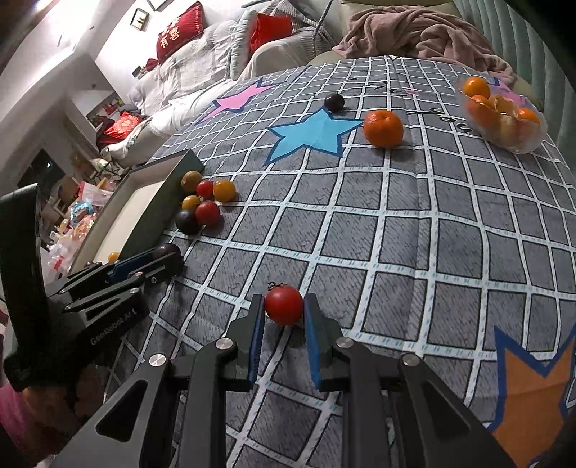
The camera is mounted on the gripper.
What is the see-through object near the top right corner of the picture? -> A clear plastic bowl
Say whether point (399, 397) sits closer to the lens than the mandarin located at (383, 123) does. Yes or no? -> yes
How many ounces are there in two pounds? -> There are 32 ounces in two pounds.
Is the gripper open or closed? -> The gripper is partly closed, with its fingers around a small red fruit.
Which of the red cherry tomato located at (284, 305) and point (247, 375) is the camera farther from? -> the red cherry tomato located at (284, 305)
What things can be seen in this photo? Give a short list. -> Gripper, small round fruits, stars, plastic bowl, grid-patterned cover, pillows, blanket
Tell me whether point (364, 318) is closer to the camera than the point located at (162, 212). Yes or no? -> yes
